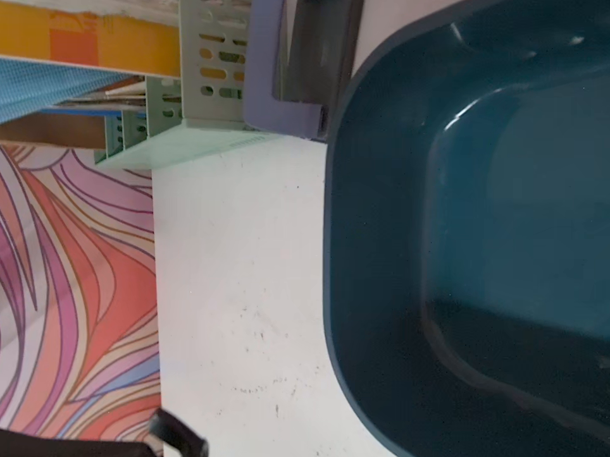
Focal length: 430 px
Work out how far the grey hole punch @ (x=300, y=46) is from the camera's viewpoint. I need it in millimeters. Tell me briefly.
Maybe 313 mm.
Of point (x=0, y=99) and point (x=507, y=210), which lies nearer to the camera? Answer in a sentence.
Point (x=507, y=210) is in front.
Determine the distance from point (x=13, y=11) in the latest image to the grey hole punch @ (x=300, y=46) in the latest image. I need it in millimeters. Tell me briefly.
191 mm or so.
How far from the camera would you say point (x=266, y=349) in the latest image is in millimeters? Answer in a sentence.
I'd say 394 mm.
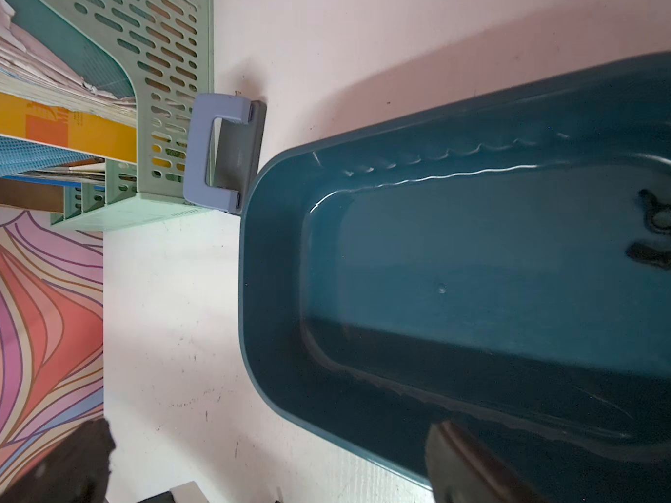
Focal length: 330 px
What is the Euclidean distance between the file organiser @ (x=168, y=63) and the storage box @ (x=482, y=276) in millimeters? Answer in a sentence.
That's roughly 345 mm.
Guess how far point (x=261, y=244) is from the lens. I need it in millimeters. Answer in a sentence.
The depth is 254 mm.
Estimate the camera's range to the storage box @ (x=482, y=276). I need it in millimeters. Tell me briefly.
Somewhere near 216 mm.
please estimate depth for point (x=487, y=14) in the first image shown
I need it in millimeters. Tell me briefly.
161 mm from the camera.
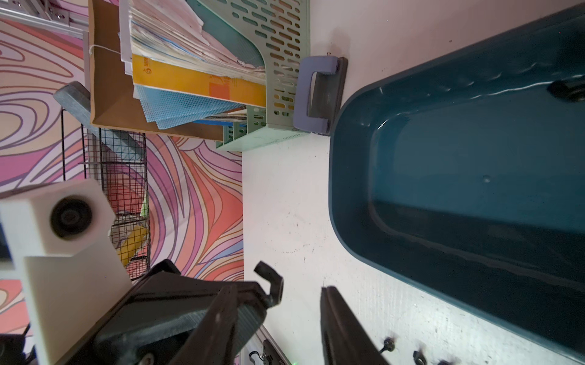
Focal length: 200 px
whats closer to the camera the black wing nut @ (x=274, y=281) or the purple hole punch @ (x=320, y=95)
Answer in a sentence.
The black wing nut is the nearer one.
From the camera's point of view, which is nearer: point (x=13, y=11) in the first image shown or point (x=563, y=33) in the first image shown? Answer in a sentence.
It's point (x=563, y=33) in the first image shown.
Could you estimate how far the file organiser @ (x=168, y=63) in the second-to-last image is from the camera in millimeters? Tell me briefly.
About 320 mm.
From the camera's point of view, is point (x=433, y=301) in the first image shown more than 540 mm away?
No
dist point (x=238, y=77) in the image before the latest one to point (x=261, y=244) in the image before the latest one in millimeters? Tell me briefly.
Looks like 199 mm.
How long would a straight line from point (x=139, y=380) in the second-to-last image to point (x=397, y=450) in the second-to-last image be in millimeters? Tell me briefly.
Around 445 mm.
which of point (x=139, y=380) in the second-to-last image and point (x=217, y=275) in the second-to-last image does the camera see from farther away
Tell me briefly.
Looks like point (x=139, y=380) in the second-to-last image.
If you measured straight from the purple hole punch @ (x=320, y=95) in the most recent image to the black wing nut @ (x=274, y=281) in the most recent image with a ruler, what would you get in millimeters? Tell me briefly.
Looks like 292 mm.
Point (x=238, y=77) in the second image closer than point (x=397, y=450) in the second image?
No
